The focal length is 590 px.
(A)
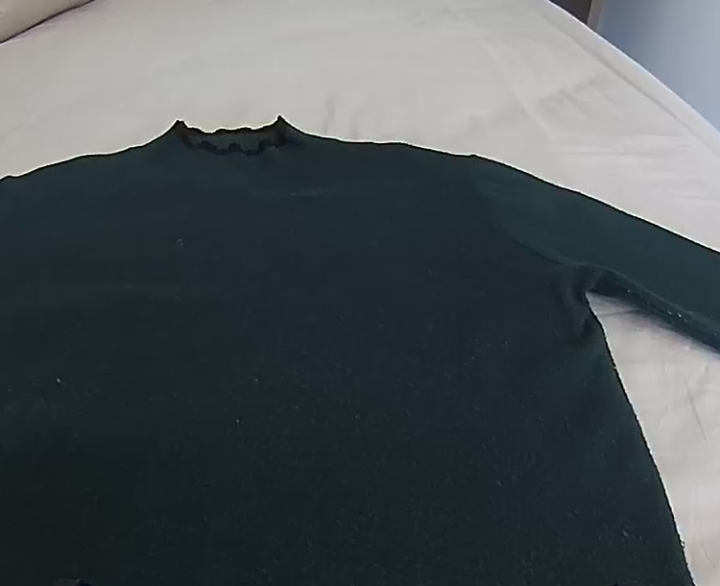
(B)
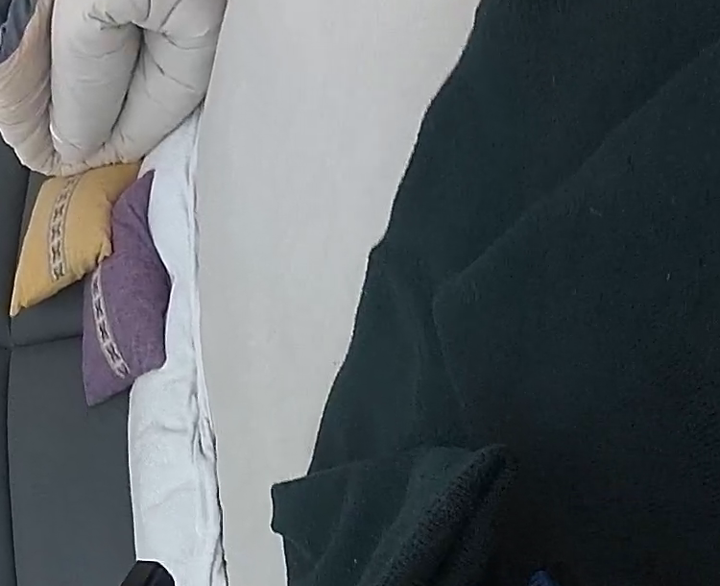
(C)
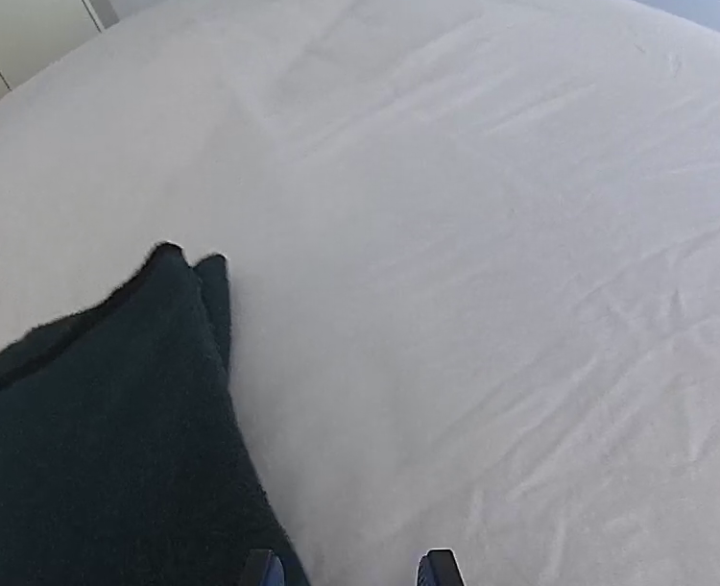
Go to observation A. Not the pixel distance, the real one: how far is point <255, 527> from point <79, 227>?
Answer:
315 millimetres.
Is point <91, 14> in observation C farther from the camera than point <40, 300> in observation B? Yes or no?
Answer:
Yes.
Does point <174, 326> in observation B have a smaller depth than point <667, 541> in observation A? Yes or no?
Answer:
No.
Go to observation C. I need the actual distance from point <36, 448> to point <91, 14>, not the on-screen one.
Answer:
2448 millimetres.
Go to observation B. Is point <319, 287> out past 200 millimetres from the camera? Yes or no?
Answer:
Yes.
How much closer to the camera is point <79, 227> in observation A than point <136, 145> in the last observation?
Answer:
138 millimetres.
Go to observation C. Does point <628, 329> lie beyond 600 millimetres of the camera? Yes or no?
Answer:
No.
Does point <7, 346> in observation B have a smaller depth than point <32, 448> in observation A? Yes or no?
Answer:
No.
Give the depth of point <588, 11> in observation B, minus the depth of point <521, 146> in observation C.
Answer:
-177 millimetres.
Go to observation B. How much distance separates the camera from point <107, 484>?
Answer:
1294 millimetres.
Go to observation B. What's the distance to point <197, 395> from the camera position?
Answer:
1006 millimetres.
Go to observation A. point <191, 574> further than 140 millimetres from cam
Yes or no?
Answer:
Yes.
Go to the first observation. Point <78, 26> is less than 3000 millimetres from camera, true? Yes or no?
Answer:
Yes.
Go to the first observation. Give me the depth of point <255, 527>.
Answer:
258 millimetres.
